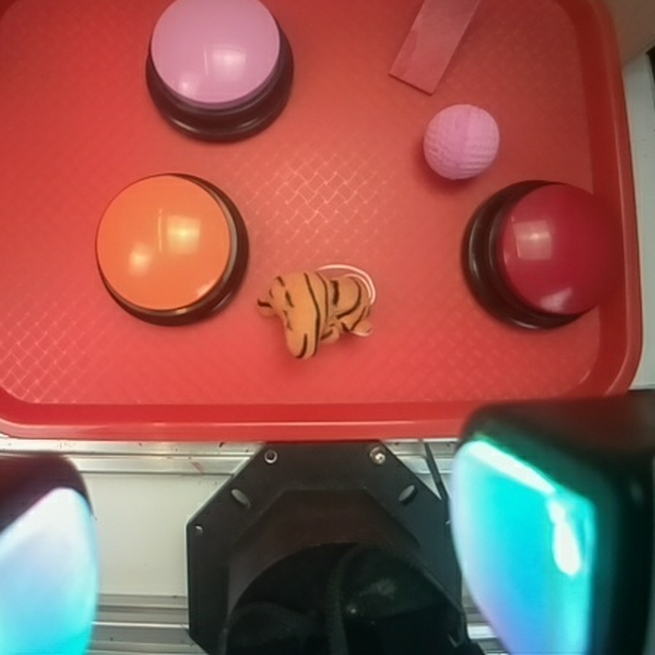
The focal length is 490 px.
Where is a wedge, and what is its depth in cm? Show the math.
Pixel: (438, 32)
Opposite edges: (415, 21), (459, 44)
Span in the image = sqrt((459 - 415)**2 + (44 - 21)**2) = 50 px
Actual span ~ 3.0 cm
Distance from the camera = focal length * actual span / span in the image = 490 * 3.0 / 50 = 29.4 cm
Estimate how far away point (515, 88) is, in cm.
29.7
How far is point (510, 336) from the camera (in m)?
0.290
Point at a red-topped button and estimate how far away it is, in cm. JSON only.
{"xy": [554, 246], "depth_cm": 25.5}
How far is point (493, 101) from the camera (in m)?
0.296
